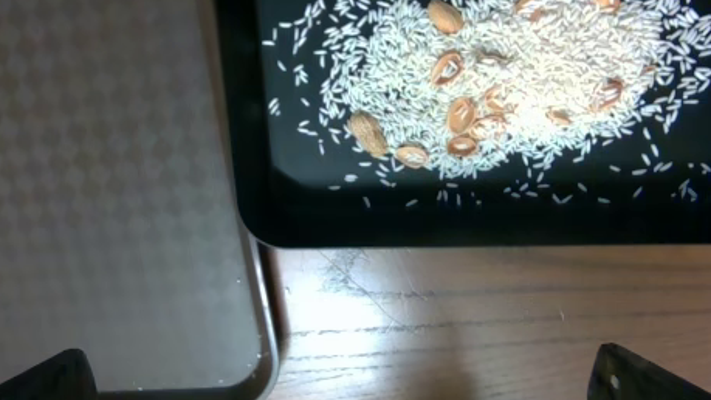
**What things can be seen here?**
Black tray, rice, brown nuts, metal baking pan, wooden surface, gripper tips

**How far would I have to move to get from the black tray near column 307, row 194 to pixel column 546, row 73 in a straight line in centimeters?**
14.4 cm

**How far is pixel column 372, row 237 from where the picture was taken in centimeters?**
27.9 cm

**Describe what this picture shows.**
A black tray holding white rice and some brown nuts sits on a wooden surface, with an empty metal baking pan to its left and dark gripper tips at the bottom corners.

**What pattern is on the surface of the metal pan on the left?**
A checkered diamond pattern

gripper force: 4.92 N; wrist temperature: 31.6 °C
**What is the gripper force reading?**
The gripper force reads 4.92 N.

